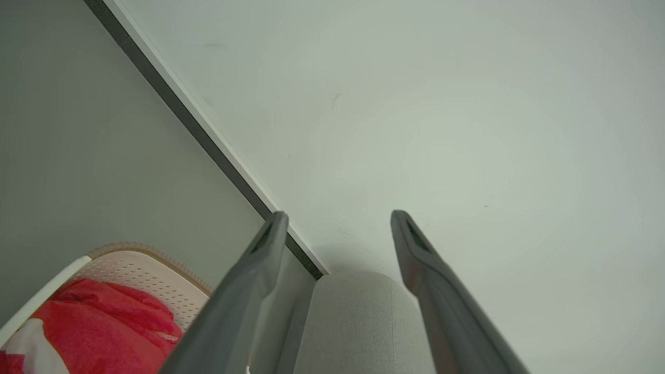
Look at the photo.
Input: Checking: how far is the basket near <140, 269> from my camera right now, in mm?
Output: approximately 365 millimeters
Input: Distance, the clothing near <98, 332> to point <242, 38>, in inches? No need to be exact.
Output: approximately 21 inches
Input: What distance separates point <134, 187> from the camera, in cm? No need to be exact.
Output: approximately 49 centimeters
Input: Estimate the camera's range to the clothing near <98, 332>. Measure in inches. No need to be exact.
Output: approximately 13 inches
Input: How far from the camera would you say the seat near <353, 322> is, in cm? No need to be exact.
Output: approximately 59 centimeters
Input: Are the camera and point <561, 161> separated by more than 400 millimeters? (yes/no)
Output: yes
